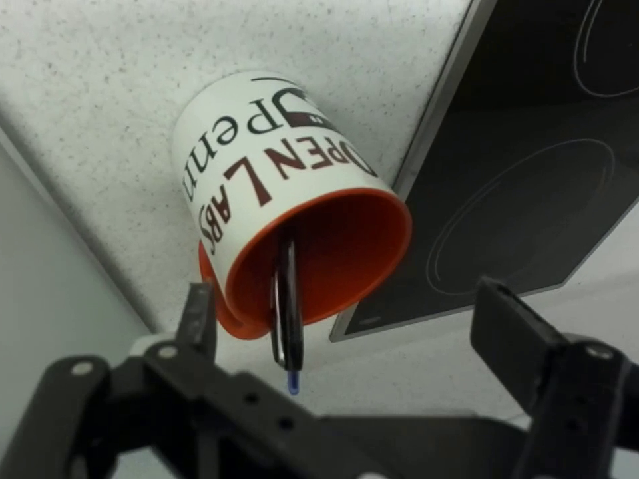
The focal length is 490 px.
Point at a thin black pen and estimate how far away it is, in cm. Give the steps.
Position in the image: (289, 307)
Edges: (287, 234), (287, 373)
Size in pixels = 373 - 234 = 139 px
Physical size ≈ 6.2 cm
Depth = focal length · physical size / size in pixels = 490 · 6.2 / 139 = 21.9 cm
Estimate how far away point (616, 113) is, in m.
0.357
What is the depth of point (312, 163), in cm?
18.6
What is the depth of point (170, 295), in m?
0.341
